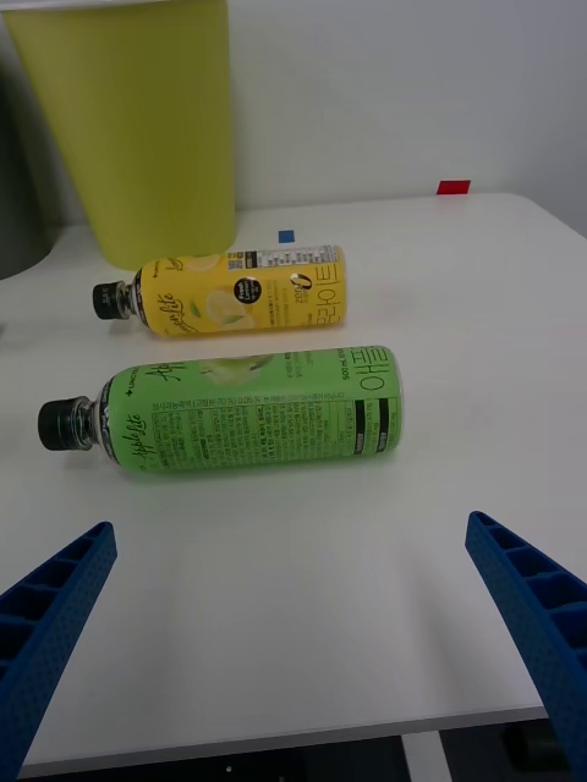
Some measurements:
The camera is 22.1 cm above the table.
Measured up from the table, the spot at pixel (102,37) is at 20.6 cm.
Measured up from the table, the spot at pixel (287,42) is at 18.5 cm.
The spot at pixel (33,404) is 0.0 cm above the table.
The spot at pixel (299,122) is 10.2 cm above the table.
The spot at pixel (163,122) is 14.3 cm above the table.
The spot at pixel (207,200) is 6.3 cm above the table.
